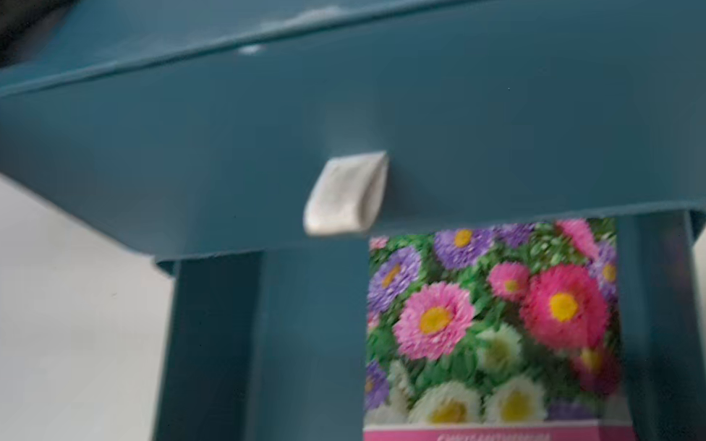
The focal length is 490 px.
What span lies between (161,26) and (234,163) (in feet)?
0.099

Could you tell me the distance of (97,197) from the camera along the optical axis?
0.475 feet

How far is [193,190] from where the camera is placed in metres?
0.138

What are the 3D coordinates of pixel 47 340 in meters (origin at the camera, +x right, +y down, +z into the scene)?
(-0.227, 0.088, 0.392)

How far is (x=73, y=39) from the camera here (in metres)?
0.117

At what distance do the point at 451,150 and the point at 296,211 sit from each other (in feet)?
0.158

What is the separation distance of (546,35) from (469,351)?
0.126 metres

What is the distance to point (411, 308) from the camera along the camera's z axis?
0.650ft

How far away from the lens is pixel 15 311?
0.417 metres

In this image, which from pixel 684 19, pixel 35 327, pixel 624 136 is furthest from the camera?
pixel 35 327

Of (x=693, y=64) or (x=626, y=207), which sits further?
(x=626, y=207)

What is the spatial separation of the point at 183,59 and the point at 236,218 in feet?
0.168

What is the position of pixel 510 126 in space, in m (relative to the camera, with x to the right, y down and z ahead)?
(0.035, -0.019, 0.107)

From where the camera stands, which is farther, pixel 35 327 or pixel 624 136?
pixel 35 327

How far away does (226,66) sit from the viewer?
105 millimetres

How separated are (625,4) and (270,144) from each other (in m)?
0.077

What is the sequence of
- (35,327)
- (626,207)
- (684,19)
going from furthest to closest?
(35,327), (626,207), (684,19)

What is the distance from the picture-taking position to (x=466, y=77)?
9.9 centimetres

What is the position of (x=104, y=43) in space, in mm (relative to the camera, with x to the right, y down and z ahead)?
(-49, -32, 113)

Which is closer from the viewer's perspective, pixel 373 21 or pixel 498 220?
pixel 373 21

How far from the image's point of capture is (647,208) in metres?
0.124

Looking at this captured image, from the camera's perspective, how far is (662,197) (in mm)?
119

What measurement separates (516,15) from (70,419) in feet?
1.255
